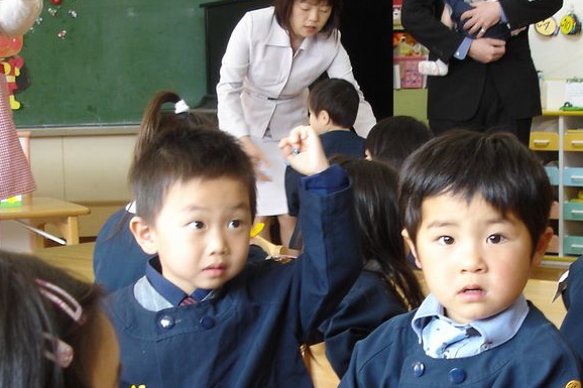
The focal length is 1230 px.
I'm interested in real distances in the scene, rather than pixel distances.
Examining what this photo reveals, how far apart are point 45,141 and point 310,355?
5294mm

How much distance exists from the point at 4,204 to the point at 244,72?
3.85 ft

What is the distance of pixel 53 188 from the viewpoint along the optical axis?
716cm

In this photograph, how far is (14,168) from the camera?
316cm

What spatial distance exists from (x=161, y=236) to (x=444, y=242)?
0.46m

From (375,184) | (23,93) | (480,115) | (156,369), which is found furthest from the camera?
(23,93)

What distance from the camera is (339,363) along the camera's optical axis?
2.02 m

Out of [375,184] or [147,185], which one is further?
[375,184]

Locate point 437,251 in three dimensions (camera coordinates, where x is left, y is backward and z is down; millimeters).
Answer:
(-202, -1700, 79)

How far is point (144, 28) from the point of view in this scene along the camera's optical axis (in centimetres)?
731

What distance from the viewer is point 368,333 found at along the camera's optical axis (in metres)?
2.14

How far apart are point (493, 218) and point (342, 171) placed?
27 cm

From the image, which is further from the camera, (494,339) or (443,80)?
(443,80)

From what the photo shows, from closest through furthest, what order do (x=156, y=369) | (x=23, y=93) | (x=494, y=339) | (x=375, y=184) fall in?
(x=494, y=339)
(x=156, y=369)
(x=375, y=184)
(x=23, y=93)

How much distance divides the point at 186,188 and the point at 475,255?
18.8 inches

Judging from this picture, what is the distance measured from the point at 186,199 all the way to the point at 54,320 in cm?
116

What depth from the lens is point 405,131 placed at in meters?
3.60

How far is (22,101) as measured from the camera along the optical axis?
7058 millimetres

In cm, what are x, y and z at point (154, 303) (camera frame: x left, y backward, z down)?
(21, -191, 17)

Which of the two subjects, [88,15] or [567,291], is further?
[88,15]

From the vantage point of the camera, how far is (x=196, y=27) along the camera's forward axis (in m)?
7.43

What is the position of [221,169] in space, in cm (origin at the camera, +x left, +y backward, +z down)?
(11, -191, -4)

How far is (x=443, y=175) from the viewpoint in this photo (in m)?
1.70
